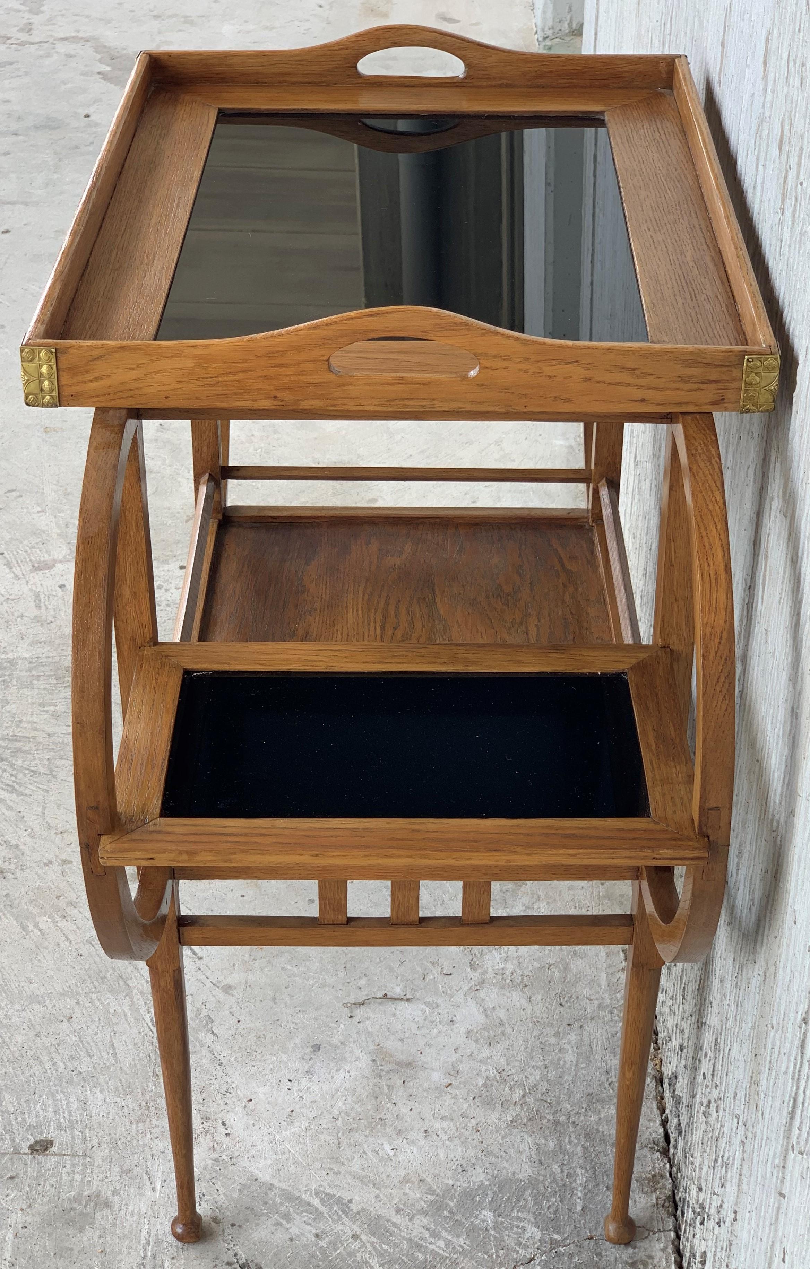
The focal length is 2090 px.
### Length of the wooden slat at <405, 849> (longest side)? Give it in m.
around 0.40 m

### I need the length of the wooden foot at <177, 1069>. Give it in m.
around 0.28 m

### Sanity check: how long is the handle cutout at <405, 359> really? Give it in m.
around 0.09 m

### What's the z-distance of the wooden slat at <405, 849> from the camera? Give it in m.
around 1.39 m

